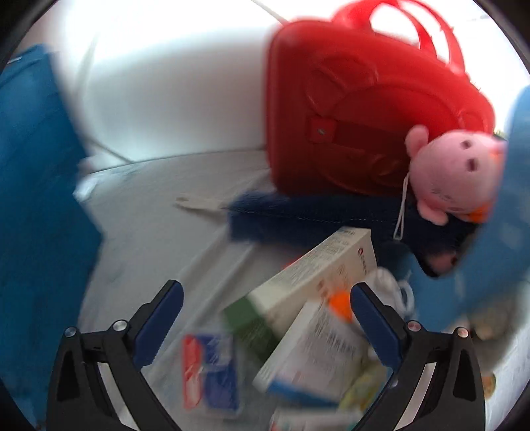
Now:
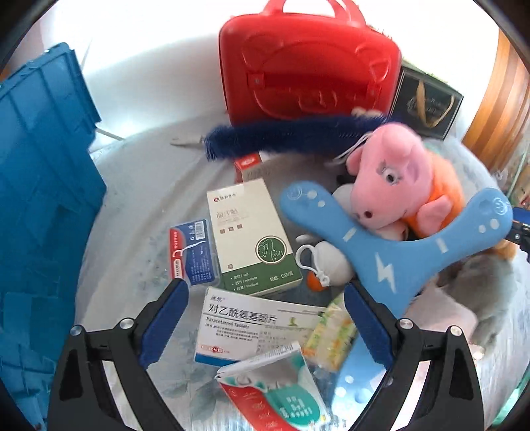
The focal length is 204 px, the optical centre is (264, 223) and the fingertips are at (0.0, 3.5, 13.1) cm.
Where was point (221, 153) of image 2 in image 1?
[250, 232]
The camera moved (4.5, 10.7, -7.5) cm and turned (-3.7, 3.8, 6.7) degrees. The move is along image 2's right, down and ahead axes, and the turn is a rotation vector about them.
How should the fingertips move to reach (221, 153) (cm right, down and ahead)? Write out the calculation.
Same point in image 1: (250, 232)
Lens distortion: small
Corrected for the turn = (250, 232) rotated by (3.7, -3.8, -6.7) degrees = (237, 221)
Shift in y = 221 - 153 = 68 px
Pixels from centre = 221 - 223 = -2 px
Depth = (focal length * move down - pixels from centre * move ahead) / shift = (204 * 10.7 - (-2) * (-7.5)) / 68 = (2182.8 - 15) / 68 = 2167.8 / 68 = 31.9 cm
Right of the camera: about -7.1 cm
Down from the camera: about -11.6 cm
From the fingertips = (right, down, depth) - fingertips = (-7.1, -11.6, 31.9) - (0.0, 3.5, 13.1) = (-7.1, -15.1, 18.8) cm
Would closing now pinch that exact spot? no
